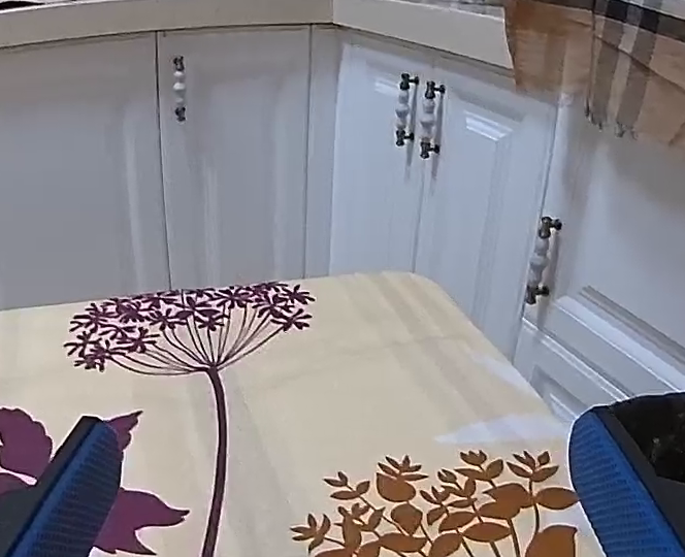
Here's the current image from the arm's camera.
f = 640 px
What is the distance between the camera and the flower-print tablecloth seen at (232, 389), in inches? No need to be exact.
The depth is 14 in.
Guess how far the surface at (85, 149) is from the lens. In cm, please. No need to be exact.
It's roughly 103 cm from the lens.
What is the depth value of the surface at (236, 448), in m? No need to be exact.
Maybe 0.31 m.
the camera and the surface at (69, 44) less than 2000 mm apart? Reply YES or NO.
YES
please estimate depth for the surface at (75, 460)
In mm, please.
Depth: 97 mm.
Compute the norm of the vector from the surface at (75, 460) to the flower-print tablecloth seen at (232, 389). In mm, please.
approx 259 mm
